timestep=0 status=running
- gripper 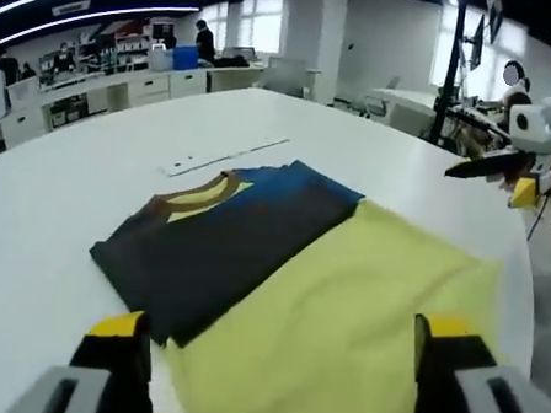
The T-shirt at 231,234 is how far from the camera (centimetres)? Approx. 28.3 cm.
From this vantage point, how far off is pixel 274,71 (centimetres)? Approx. 268.6 cm.
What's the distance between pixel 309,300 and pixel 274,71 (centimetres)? Approx. 295.1 cm.
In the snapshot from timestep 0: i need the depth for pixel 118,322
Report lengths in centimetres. Approx. 8.9 cm.
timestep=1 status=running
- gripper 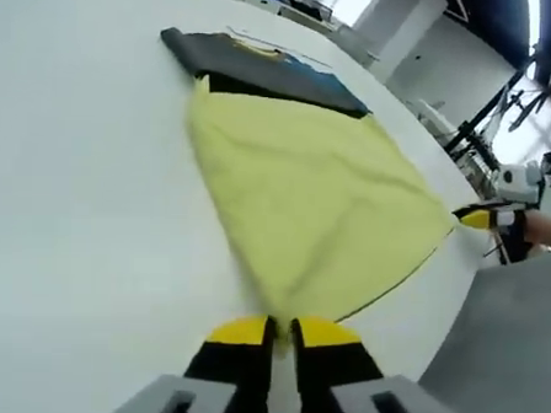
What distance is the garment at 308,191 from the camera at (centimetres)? Approx. 20.4 cm.
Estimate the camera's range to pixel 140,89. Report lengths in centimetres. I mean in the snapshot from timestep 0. Approx. 184.0 cm.
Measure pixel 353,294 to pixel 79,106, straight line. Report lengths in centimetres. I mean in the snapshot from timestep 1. Approx. 24.7 cm.
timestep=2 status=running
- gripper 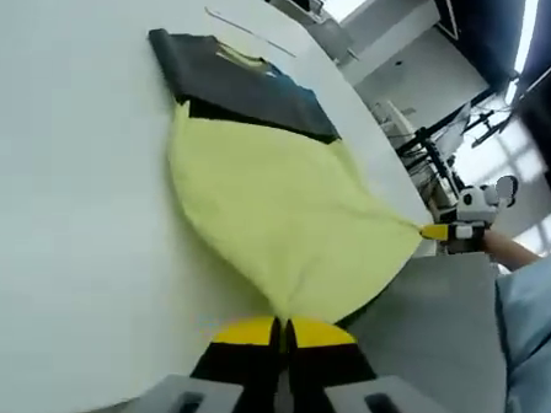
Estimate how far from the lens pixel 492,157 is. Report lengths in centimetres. Approx. 319.6 cm.
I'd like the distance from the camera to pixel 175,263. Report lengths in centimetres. Approx. 16.5 cm.
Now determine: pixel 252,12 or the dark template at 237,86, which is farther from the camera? Pixel 252,12.
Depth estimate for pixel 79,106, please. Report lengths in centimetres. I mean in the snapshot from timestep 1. Approx. 14.6 cm.
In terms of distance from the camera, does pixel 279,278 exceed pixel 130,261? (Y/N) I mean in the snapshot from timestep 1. Y.
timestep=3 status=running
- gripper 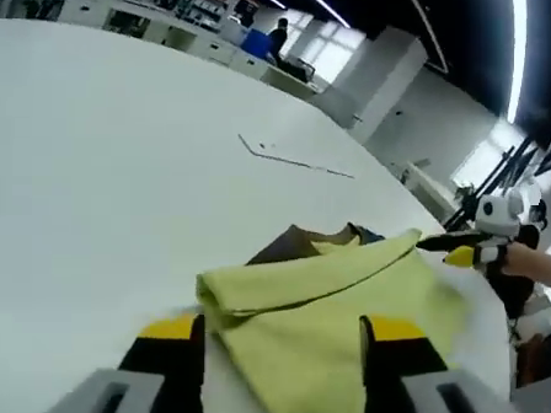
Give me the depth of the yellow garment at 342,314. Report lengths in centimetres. Approx. 18.6 cm.
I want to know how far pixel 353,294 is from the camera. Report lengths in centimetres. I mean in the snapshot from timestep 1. Approx. 16.6 cm.
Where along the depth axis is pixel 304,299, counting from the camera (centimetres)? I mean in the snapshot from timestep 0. Approx. 22.4 cm.
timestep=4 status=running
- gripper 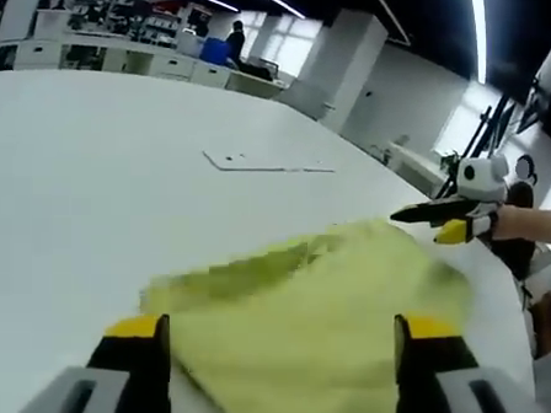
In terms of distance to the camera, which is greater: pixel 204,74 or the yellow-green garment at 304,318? Pixel 204,74.
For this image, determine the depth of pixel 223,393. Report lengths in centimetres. Approx. 10.6 cm.
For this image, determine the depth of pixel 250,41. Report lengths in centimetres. Approx. 587.5 cm.
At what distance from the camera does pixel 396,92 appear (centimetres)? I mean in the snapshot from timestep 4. Approx. 437.6 cm.
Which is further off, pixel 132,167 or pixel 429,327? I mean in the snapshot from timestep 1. Pixel 429,327.
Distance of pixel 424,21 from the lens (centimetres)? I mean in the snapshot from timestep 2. Approx. 312.4 cm.
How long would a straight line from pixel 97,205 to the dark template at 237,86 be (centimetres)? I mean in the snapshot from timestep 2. Approx. 23.5 cm.
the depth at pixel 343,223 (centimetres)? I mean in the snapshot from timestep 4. Approx. 33.9 cm.
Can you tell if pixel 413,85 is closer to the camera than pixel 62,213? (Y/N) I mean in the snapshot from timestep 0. N.
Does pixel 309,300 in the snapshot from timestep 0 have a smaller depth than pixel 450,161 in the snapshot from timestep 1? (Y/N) Y.
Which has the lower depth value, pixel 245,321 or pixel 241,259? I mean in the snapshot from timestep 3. Pixel 245,321.
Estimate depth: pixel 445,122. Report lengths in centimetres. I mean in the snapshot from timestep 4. Approx. 384.5 cm.
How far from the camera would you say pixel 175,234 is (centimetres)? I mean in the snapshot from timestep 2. Approx. 17.5 cm.
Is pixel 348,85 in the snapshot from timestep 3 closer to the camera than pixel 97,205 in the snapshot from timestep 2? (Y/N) N.
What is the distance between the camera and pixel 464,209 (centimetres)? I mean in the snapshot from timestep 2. Approx. 40.0 cm.
